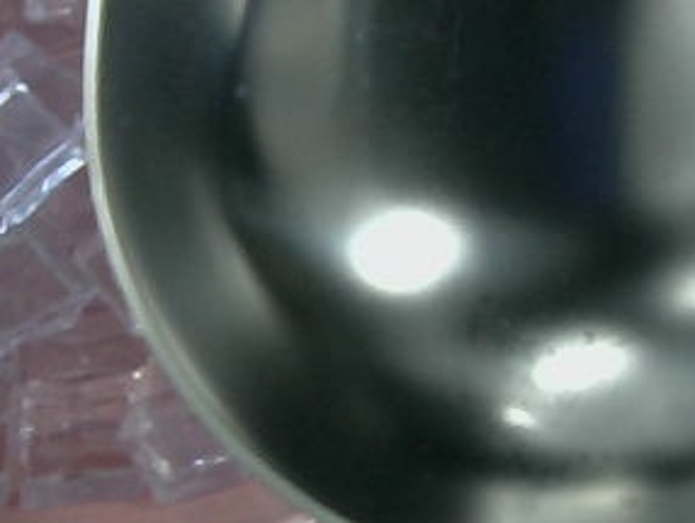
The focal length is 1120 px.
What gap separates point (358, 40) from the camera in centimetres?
13.5

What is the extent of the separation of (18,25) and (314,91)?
13.2 centimetres

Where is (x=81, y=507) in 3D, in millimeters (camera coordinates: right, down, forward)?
(-52, 48, 229)

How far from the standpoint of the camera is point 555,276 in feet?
0.434

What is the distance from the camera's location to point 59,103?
0.790 ft

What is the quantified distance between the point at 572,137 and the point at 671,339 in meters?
0.027

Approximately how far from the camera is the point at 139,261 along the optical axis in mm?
120

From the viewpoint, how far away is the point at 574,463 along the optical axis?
12.4 cm

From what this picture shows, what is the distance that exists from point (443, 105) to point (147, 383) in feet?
0.401

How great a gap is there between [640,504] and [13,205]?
16.0 centimetres

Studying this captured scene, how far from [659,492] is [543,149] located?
0.042 meters

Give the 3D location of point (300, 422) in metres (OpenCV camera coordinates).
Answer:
(-0.005, 0.017, 0.123)

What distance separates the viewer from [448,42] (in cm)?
13.5

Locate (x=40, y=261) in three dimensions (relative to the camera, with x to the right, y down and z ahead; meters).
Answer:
(-0.062, 0.000, 0.240)

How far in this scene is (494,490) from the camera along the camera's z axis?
0.122m

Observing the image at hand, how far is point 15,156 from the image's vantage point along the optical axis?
0.239 m

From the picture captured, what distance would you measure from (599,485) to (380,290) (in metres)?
0.033

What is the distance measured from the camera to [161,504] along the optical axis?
0.742ft
